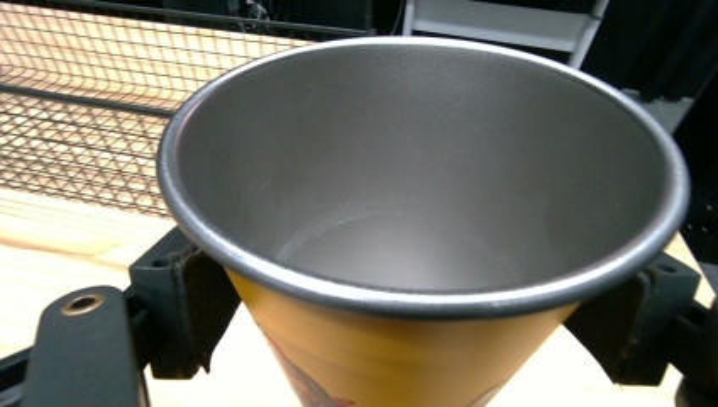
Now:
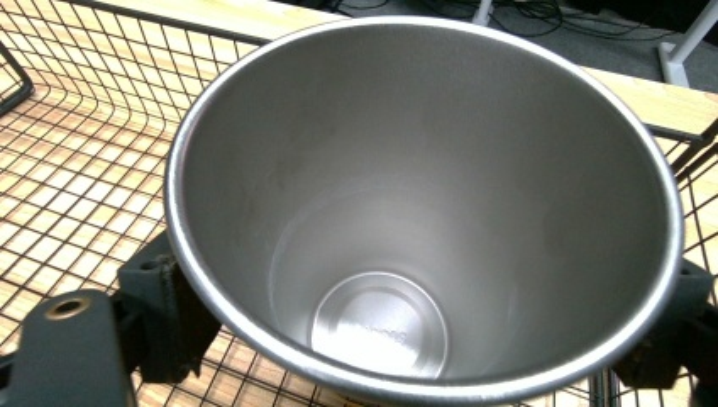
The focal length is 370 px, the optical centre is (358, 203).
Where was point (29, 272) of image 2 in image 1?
out of view
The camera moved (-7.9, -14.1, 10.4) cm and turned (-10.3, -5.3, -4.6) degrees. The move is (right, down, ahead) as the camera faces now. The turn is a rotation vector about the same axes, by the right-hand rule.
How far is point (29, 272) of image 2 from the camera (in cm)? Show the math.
Match in image 1: out of view, so can't triangulate
Estimated depth ~ 17.2 cm
